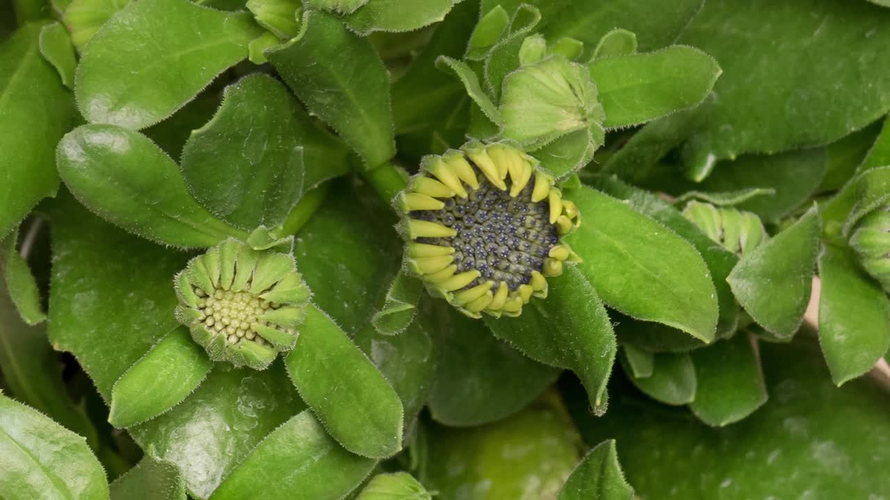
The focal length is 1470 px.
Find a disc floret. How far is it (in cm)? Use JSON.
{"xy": [486, 228], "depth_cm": 16.8}
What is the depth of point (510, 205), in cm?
16.8
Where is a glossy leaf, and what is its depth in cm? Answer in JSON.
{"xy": [135, 187], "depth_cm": 16.8}
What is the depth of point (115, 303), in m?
0.188
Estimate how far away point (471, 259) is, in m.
0.167
